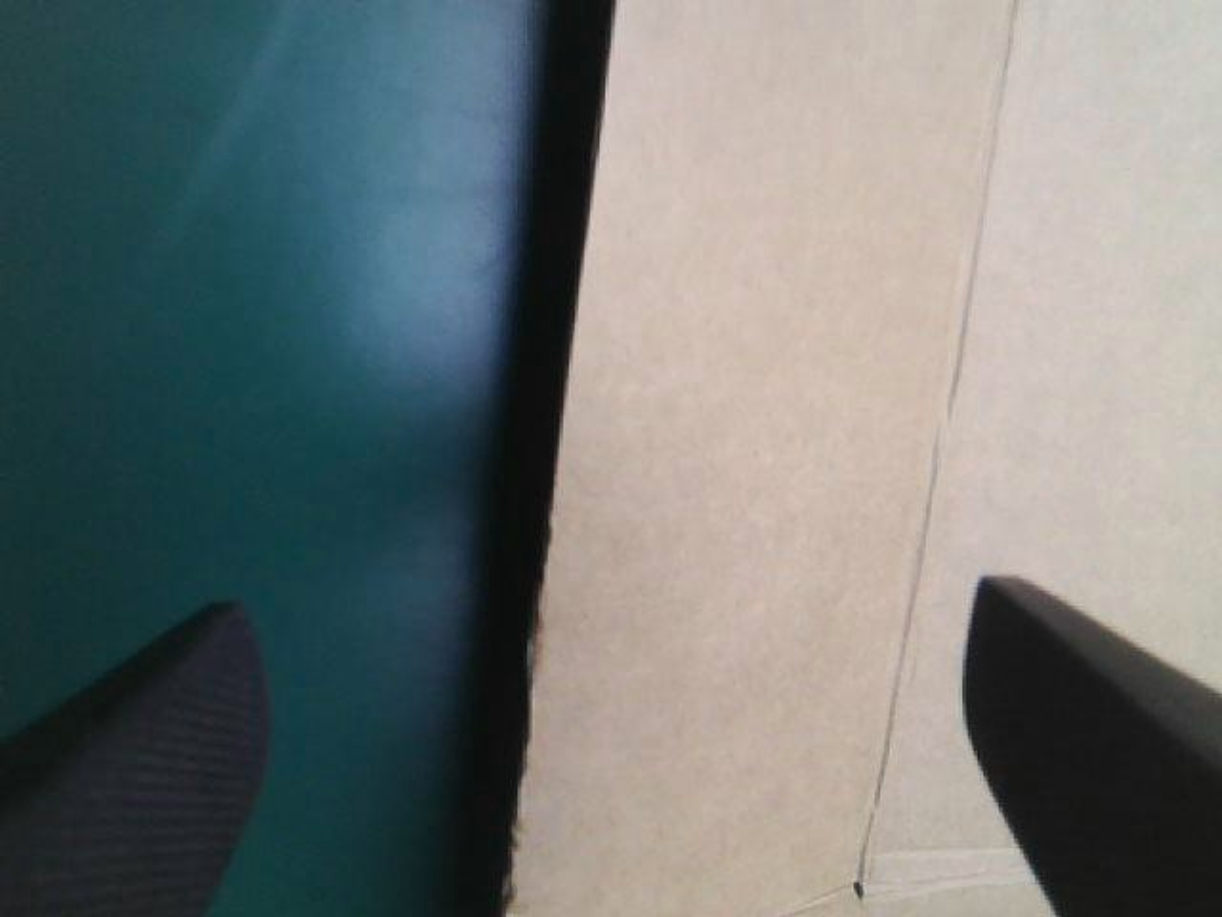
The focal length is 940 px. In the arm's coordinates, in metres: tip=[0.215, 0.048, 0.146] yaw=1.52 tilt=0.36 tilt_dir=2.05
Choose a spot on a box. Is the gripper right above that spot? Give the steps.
Box: pixel (764, 383)
Where the gripper would land: (490, 498)
Offset right in the picture: about 0.062 m
Offset up in the picture: about 0.020 m
Picture right, in the arm's axes = (cos(yaw), sin(yaw)) = (cos(1.52), sin(1.52)) = (0.051, 0.999)
Picture up, in the arm's axes = (-sin(yaw), cos(yaw)) = (-0.999, 0.051)
Move = offset right * picture right + offset up * picture up = 0.062 * (0.051, 0.999) + 0.020 * (-0.999, 0.051) = (-0.017, 0.063) m
Target = tip + move = (0.215, 0.048) + (-0.017, 0.063) = (0.198, 0.111) m
Length of the move = sqrt((-0.017)^2 + 0.063^2) = 0.065 m
Lined up (within 0.02 m)? 0.065 >= 0.02, so no
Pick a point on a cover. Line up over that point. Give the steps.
Cover: pixel (736, 459)
Where the gripper would land: (490, 498)
Offset right in the picture: about 0.055 m
Offset up in the picture: about 0.004 m
Picture right, in the arm's axes = (cos(yaw), sin(yaw)) = (cos(1.52), sin(1.52)) = (0.051, 0.999)
Picture up, in the arm's axes = (-sin(yaw), cos(yaw)) = (-0.999, 0.051)
Move = offset right * picture right + offset up * picture up = 0.055 * (0.051, 0.999) + 0.004 * (-0.999, 0.051) = (-0.001, 0.055) m
Target = tip + move = (0.215, 0.048) + (-0.001, 0.055) = (0.214, 0.103) m
Length of the move = sqrt((-0.001)^2 + 0.055^2) = 0.055 m
Lined up to begin with (within 0.02 m)? 0.055 >= 0.02, so no
